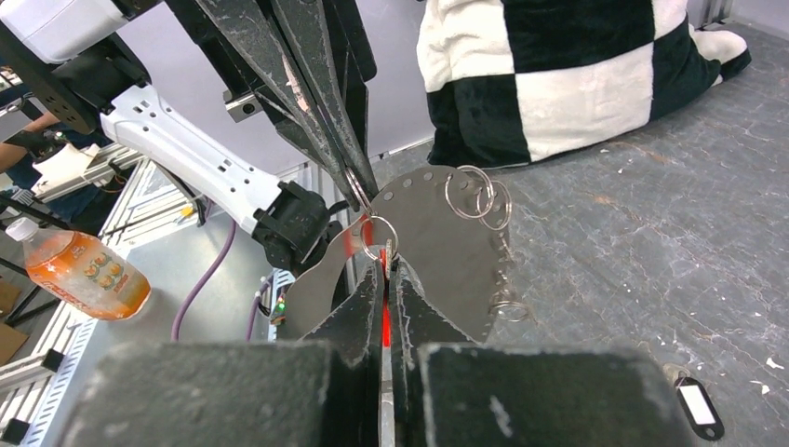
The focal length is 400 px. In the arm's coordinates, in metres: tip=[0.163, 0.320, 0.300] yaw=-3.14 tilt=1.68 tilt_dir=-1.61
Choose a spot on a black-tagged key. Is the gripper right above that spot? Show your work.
Black-tagged key: at (696, 406)
Where the gripper would land: below the picture
Gap right in the picture ≈ 0.169 m
Gap up in the picture ≈ 0.035 m
Picture right, in the arm's axes = (cos(yaw), sin(yaw)) = (cos(-3.14), sin(-3.14)) = (-1.000, -0.002)
Picture up, in the arm's axes = (-sin(yaw), cos(yaw)) = (0.002, -1.000)
Move = gap right × picture right + gap up × picture up = 0.169 × (-1.000, -0.002) + 0.035 × (0.002, -1.000) = (-0.169, -0.035) m
Target = tip + move = (0.163, 0.320) + (-0.169, -0.035) = (-0.006, 0.285) m
Distance to move = √((-0.169)² + (-0.035)²) = 0.173 m
Lined up (within 0.02 m)? 0.173 ≥ 0.02, so no
